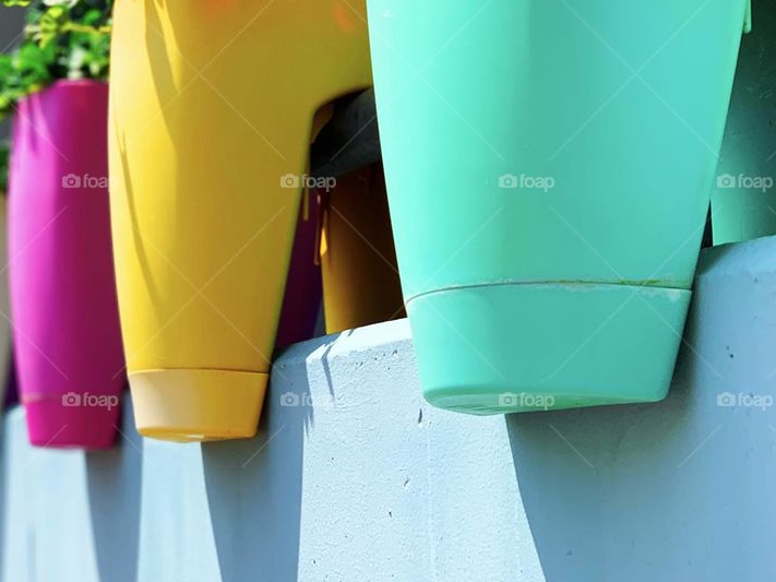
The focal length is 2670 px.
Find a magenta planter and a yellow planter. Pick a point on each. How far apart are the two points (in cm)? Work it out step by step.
Magenta planter: pixel (63, 266), depth: about 211.1 cm
Yellow planter: pixel (218, 170), depth: about 167.3 cm
Gap across the image: about 15.8 cm
Depth gap = 211.1 - 167.3 = 43.8 cm
Total distance = sqrt(gap across the image^2 + depth gap^2) = sqrt(15.8^2 + 43.8^2) = 46.6 cm
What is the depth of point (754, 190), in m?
1.38
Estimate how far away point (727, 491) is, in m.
1.25
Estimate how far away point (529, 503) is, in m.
1.39
